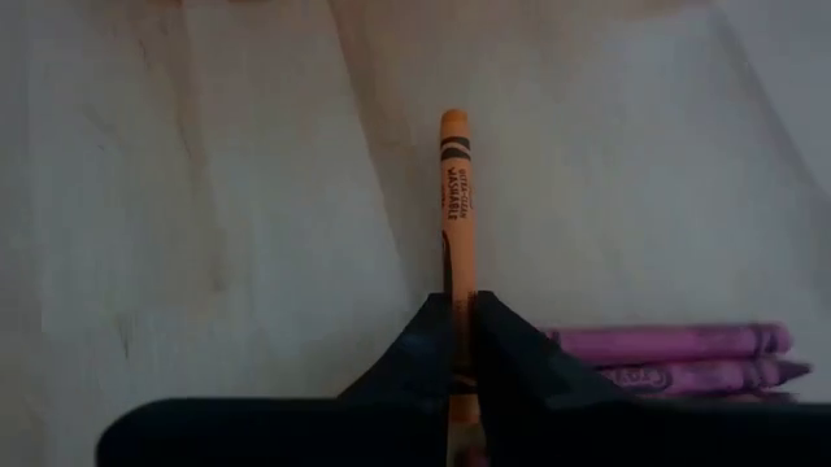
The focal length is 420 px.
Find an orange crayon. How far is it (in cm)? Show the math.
Location: (457, 175)
Edge pixels: (456, 110), (461, 420)
Apparent size = √((461 - 456)² + (420 - 110)²) = 310 px
True size ≈ 8.0 cm
Distance = focal length × true size / apparent size = 420 × 8.0 / 310 = 10.8 cm
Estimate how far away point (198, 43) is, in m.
0.132
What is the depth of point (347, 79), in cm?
13.2
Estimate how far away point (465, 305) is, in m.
0.096
